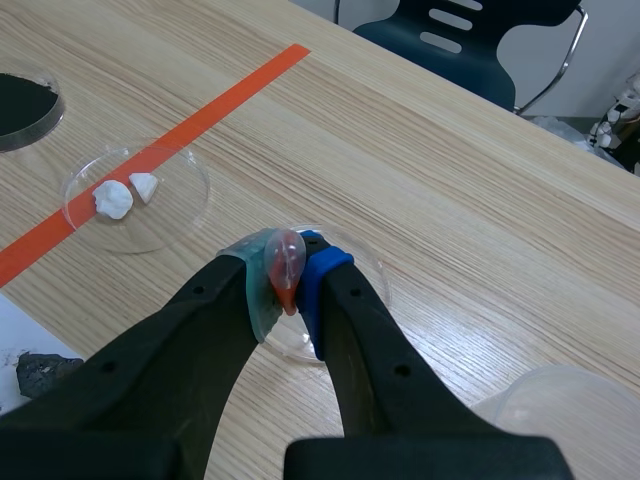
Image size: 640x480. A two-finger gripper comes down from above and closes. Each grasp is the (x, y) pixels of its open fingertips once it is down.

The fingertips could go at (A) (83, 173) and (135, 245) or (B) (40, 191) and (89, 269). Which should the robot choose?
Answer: A

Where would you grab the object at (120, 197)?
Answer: [[96, 169], [134, 245]]

